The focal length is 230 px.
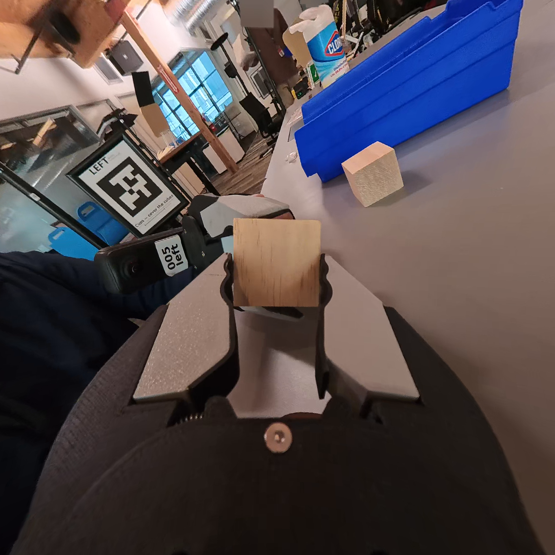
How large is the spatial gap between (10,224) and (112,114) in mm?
2987

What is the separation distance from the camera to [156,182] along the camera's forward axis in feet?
2.90

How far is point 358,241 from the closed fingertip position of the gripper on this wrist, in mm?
154

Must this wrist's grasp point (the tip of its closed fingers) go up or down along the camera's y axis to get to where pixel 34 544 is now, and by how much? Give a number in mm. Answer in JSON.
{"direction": "down", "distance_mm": 60}

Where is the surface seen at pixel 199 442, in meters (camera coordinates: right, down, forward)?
(-0.016, 0.035, 0.049)

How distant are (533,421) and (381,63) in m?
0.59

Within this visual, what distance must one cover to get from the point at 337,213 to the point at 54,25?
6.05m

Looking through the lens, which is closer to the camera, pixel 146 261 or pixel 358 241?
pixel 146 261

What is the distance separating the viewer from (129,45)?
449.8 cm

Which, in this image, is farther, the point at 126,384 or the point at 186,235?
the point at 186,235

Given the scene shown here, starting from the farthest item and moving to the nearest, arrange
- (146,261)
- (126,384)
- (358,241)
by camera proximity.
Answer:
(358,241) → (146,261) → (126,384)

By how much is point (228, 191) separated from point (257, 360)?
4.48 meters

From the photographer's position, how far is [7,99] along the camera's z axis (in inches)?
119.22

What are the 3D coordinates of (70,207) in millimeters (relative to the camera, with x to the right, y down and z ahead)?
(-3042, -1020, 3416)

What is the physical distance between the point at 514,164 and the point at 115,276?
0.38m

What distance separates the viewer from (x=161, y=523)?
39 mm

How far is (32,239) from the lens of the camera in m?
3.31

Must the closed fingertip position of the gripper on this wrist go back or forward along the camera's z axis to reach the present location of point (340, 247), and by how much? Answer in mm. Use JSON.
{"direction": "forward", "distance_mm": 128}

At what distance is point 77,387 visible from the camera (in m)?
0.30

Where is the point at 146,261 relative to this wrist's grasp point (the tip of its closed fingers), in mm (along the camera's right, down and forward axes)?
(-125, -1, 71)

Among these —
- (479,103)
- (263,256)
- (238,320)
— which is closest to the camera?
(263,256)

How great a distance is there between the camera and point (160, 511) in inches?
1.58

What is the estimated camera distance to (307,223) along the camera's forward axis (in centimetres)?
12.9

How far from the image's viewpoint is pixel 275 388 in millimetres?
202

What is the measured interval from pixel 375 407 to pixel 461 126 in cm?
40.7

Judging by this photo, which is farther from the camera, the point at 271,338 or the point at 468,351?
the point at 271,338

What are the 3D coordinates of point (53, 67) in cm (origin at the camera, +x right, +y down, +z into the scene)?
(-355.6, -333.2, 368.9)
